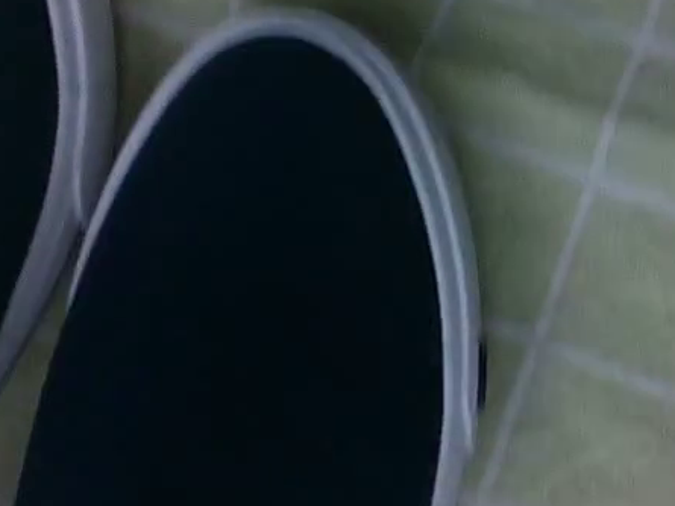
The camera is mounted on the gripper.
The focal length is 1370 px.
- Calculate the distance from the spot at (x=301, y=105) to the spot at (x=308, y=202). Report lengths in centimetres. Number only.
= 2.2
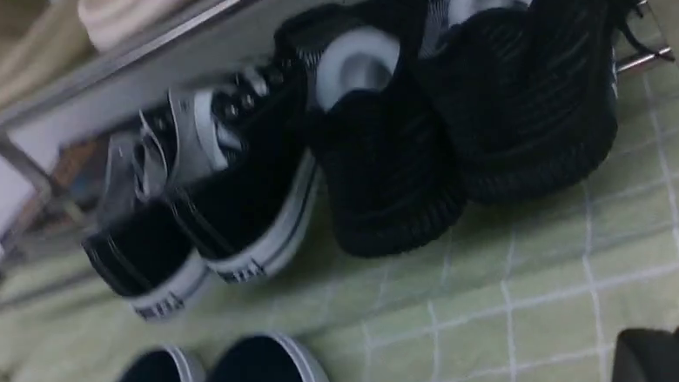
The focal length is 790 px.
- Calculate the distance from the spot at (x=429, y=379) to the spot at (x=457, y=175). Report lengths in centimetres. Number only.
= 11.9
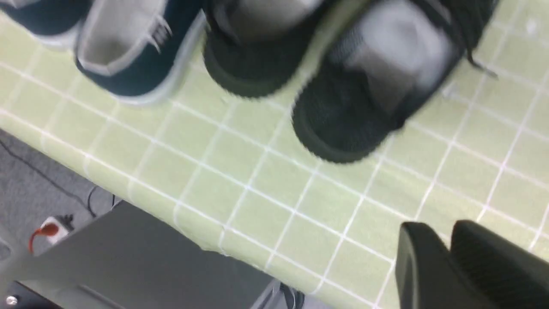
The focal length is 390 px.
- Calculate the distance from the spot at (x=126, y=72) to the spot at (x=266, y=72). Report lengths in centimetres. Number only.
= 11.0
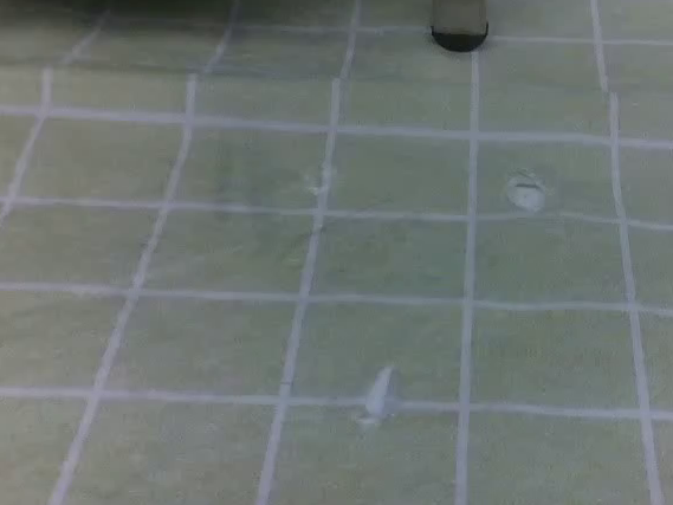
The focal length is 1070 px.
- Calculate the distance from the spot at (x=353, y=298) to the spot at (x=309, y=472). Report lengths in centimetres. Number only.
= 6.3
